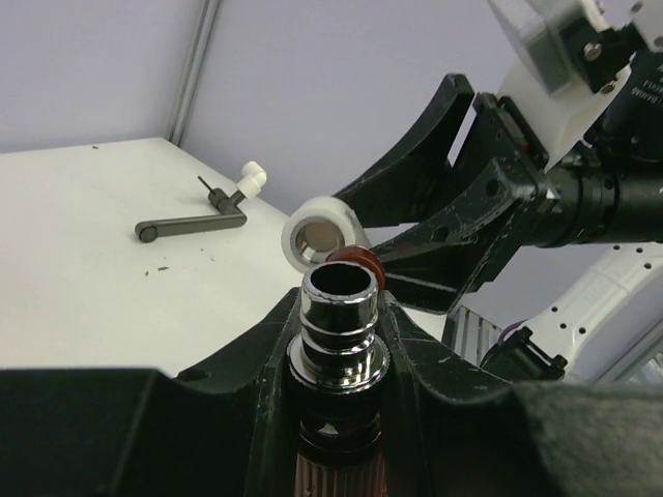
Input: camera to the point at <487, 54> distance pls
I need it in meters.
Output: about 0.665 meters
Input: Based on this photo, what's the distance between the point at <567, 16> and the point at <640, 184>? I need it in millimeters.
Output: about 123 millimeters
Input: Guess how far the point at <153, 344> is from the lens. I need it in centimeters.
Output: about 43.1 centimeters
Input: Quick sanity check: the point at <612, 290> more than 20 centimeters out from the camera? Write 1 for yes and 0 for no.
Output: 1
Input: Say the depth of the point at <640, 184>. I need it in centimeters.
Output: about 21.5 centimeters
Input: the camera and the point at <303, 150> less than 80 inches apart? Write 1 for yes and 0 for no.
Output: 1
